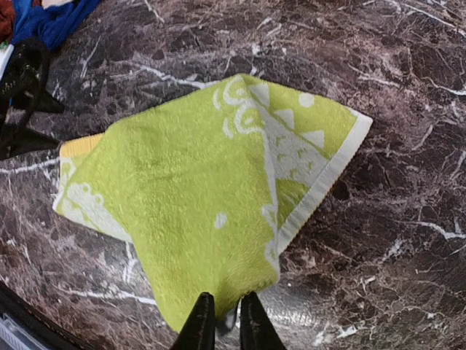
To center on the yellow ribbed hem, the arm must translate left.
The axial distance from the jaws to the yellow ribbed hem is 7.5 in.
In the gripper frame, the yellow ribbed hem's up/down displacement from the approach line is 0.2 in up.
